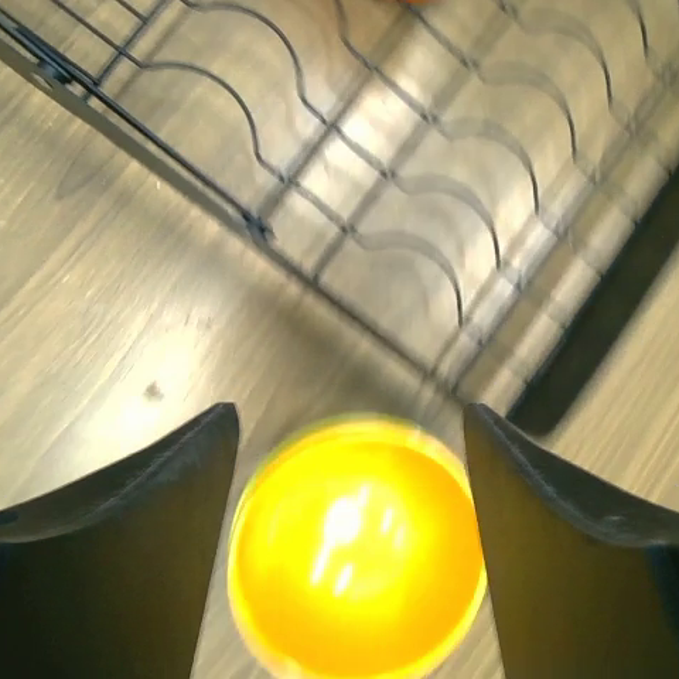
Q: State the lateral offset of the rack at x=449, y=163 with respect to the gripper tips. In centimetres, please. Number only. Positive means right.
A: 4.8
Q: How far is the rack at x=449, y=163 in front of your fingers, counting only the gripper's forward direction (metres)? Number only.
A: 0.186
